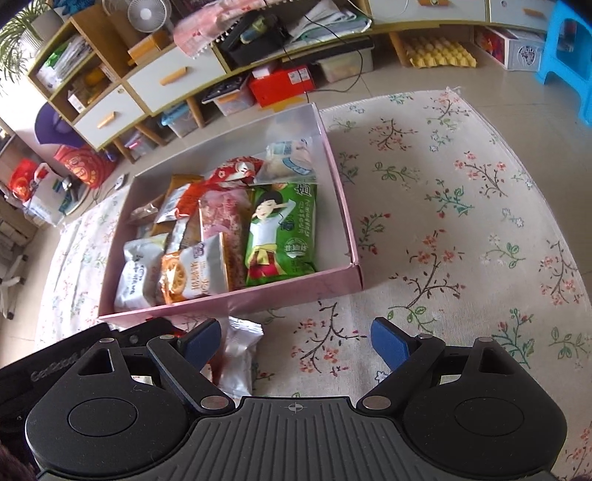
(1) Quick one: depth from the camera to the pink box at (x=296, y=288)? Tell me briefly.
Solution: Roughly 0.183 m.
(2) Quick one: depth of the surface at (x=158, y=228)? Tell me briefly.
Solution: Roughly 0.270 m.
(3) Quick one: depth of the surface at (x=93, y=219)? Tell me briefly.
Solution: Roughly 0.398 m.
